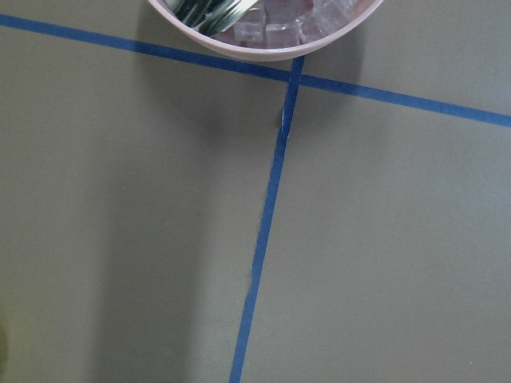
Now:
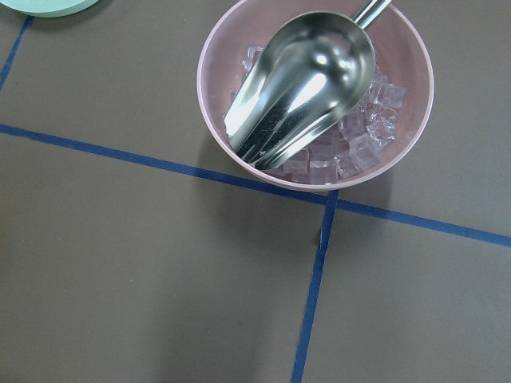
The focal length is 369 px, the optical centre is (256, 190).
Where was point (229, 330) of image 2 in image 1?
[186, 220]
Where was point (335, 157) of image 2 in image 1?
[297, 20]
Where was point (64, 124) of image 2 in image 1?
out of view
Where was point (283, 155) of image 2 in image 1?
[231, 15]
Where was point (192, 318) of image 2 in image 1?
[146, 210]
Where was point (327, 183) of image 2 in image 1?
[287, 51]
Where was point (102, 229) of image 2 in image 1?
[33, 118]
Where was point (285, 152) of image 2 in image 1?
[234, 11]
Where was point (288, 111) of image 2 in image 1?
out of view
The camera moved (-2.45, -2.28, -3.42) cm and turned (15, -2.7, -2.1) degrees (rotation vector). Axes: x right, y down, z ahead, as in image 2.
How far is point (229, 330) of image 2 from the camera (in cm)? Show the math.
Match in image 1: (186, 220)
Lens distortion: small
Without the rotation = (186, 220) rotated by (-15, 2.7, 2.1) degrees = (198, 319)
Shift in x = 198 − 229 = -31 px
Pixels from centre = 198 − 256 = -58 px
Depth = (focal length × move right − pixels from centre × move ahead) ÷ shift = (369 × (-2.45) − (-58) × (-3.42)) ÷ (-31) = (-904.05 − 198.36) ÷ (-31) = -1102.41 ÷ (-31) = 35.6 cm
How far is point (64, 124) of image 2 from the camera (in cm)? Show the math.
Match in image 1: out of view, so can't triangulate
Estimated depth ≈ 41.2 cm
